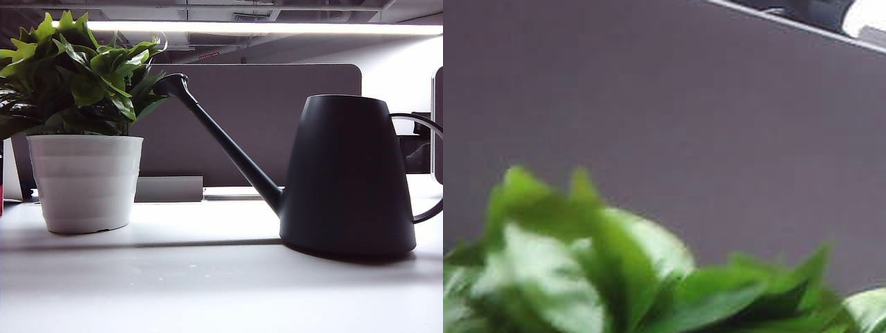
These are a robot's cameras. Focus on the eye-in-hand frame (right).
**How far apart, point to point, are the surface at <459, 296> and the grey partition at <681, 119>? (in centimetres) Just the number.**
40.6

**Find the depth of the surface at <459, 296>. (in centimetres) Just the number.**
27.6

**the surface at <717, 282> further from lens than the grey partition at <681, 119>
True or false?**
false

**Tell me the distance from the viewpoint to the surface at <689, 325>. (in centimetres) Just the number.**
22.7

